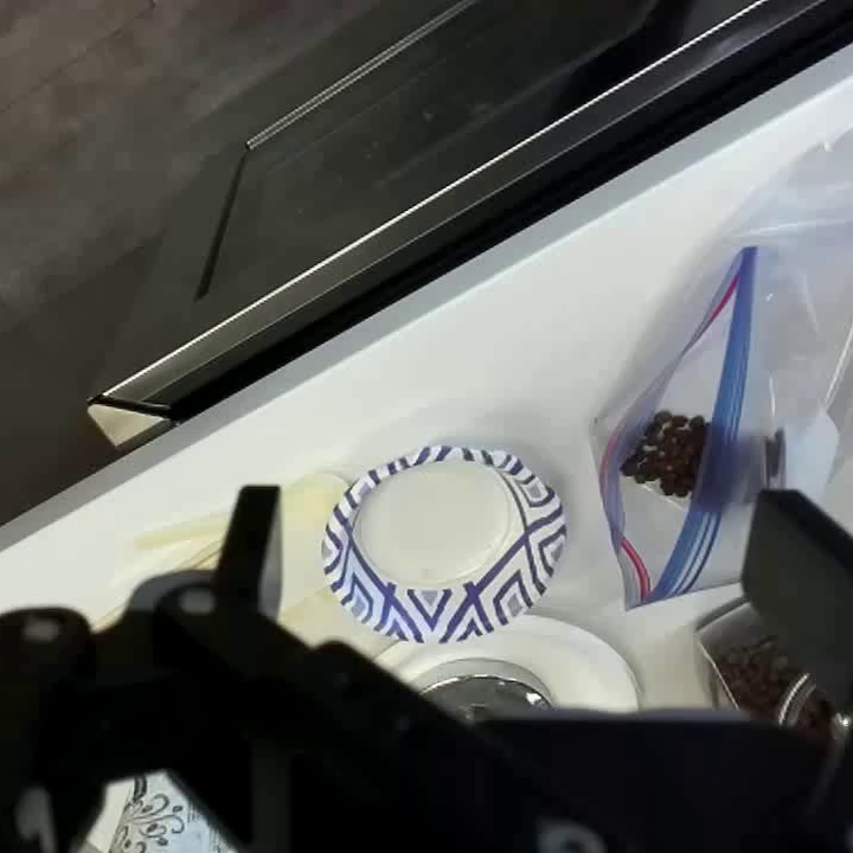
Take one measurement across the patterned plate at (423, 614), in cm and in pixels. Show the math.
Actual size: about 14.7 cm
Opposite edges: (324, 539), (563, 549)
Size in the image = sqrt((563 - 324)^2 + (549 - 539)^2) = 239 px
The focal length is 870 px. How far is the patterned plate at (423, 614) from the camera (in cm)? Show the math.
Depth = focal length * actual size / size in the image = 870 * 14.7 / 239 = 53.5 cm
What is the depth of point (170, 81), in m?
1.23
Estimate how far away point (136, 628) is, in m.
0.12
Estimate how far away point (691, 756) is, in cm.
9.0
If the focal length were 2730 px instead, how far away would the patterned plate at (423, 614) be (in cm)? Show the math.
Depth = focal length * actual size / size in the image = 2730 * 14.7 / 239 = 167.9 cm
